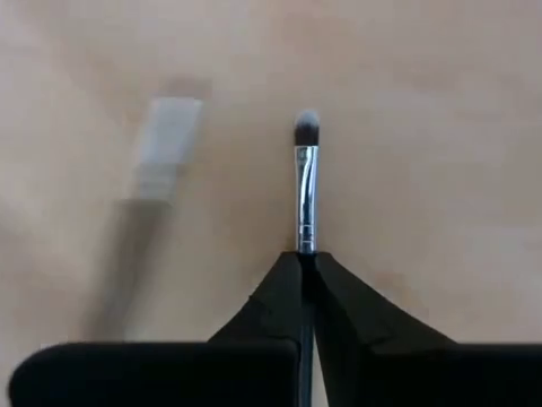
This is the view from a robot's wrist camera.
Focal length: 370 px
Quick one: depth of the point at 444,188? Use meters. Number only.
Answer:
0.107
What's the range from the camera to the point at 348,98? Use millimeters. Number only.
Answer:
99
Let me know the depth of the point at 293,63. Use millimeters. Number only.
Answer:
96
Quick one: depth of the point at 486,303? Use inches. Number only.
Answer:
4.5
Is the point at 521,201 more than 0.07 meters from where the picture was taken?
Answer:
yes
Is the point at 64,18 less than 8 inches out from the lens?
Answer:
yes
